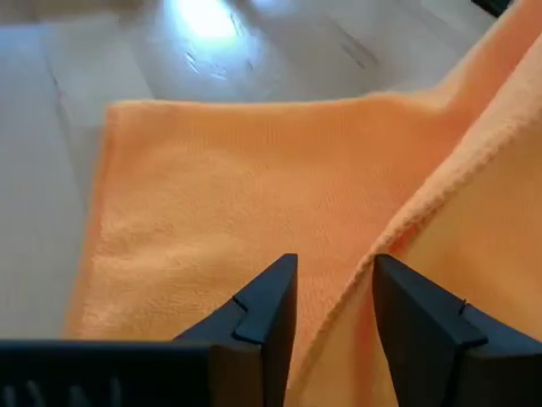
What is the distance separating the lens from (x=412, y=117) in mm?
193

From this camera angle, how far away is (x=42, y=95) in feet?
0.701

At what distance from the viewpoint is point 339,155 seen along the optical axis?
0.622 feet

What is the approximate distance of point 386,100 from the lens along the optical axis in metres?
0.204

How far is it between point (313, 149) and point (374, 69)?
111mm

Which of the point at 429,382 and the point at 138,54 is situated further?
the point at 138,54

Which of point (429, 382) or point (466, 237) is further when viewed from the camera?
point (466, 237)

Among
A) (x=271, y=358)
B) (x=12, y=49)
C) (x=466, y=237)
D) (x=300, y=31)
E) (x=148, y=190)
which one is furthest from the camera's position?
(x=300, y=31)

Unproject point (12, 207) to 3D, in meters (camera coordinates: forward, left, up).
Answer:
(0.167, 0.111, -0.002)

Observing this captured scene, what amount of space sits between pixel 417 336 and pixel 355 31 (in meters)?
0.280

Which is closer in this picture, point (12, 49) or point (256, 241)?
point (256, 241)

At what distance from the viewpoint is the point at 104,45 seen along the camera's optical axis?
0.249 meters

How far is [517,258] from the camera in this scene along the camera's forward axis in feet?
0.486

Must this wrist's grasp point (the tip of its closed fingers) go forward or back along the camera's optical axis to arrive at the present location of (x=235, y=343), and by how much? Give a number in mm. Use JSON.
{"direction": "back", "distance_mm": 51}

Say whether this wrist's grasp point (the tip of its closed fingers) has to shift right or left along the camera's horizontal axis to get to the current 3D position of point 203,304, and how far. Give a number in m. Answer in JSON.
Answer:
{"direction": "left", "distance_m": 0.045}

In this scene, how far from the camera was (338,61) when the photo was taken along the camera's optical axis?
0.263 metres

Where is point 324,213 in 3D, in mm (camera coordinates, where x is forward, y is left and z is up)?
(169, -25, -4)

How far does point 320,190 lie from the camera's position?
0.177 metres

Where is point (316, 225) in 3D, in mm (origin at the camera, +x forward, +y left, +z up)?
(165, -21, -10)

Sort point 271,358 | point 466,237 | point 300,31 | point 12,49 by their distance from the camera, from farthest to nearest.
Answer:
point 300,31
point 12,49
point 466,237
point 271,358

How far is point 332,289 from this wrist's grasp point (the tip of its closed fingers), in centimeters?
4.3

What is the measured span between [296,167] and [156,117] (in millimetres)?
78

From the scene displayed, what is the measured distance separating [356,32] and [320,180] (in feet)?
0.573

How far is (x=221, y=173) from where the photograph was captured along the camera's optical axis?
0.180 m

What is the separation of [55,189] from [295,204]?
0.359ft

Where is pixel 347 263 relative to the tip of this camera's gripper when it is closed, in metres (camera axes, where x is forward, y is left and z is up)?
(0.046, -0.013, -0.006)

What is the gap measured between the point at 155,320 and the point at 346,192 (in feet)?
0.329
